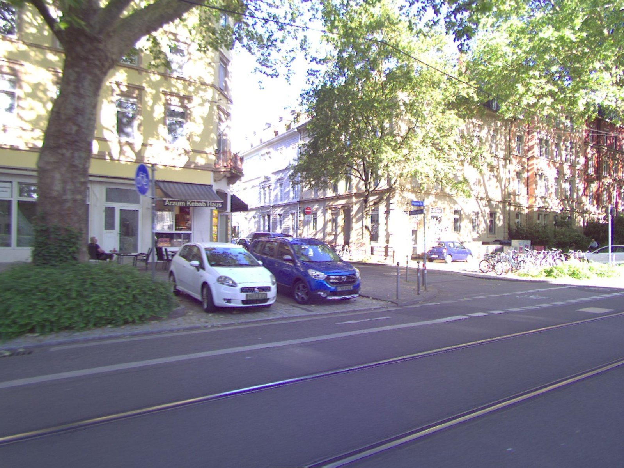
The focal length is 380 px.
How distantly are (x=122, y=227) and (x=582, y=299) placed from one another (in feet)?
68.0

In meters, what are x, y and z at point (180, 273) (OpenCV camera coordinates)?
(-3.41, 1.00, 9.85)

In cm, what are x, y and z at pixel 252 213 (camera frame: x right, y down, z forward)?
(-780, -252, 4977)

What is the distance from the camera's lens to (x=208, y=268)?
8625mm

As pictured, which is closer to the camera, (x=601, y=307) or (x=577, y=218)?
(x=601, y=307)

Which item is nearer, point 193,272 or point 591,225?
point 193,272

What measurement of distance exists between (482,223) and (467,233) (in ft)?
7.38

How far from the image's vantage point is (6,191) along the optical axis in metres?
16.0

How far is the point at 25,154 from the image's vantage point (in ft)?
53.7

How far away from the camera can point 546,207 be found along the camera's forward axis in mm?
38450

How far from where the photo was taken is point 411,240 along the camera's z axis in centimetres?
3458

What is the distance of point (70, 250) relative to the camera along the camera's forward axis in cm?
806

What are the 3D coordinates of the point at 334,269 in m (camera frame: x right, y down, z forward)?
(0.57, 0.88, 9.85)

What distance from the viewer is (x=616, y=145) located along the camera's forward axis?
1899 inches

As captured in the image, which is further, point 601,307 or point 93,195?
point 93,195

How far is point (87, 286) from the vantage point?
715cm

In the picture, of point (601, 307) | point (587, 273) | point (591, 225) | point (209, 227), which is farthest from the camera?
point (591, 225)

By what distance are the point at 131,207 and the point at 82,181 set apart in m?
11.3

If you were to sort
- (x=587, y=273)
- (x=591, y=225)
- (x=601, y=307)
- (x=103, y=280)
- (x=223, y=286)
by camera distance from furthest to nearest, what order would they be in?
(x=591, y=225) → (x=587, y=273) → (x=601, y=307) → (x=223, y=286) → (x=103, y=280)

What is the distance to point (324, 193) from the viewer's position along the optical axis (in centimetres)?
3537

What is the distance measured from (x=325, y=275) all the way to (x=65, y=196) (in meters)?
5.99

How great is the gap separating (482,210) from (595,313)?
90.7 feet

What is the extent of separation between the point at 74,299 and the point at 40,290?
582 millimetres
